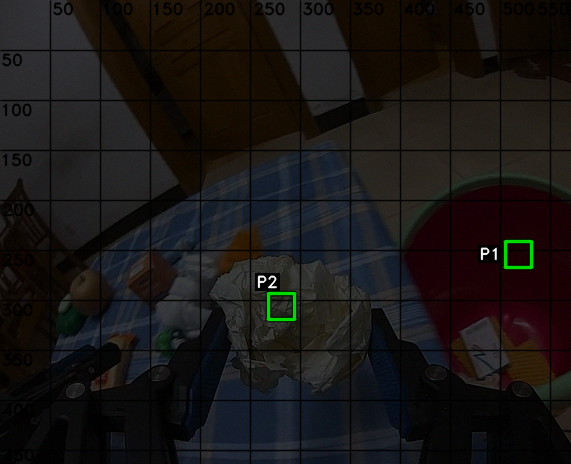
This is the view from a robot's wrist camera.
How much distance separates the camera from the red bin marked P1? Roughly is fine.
1 foot

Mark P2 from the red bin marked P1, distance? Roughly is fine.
1 foot

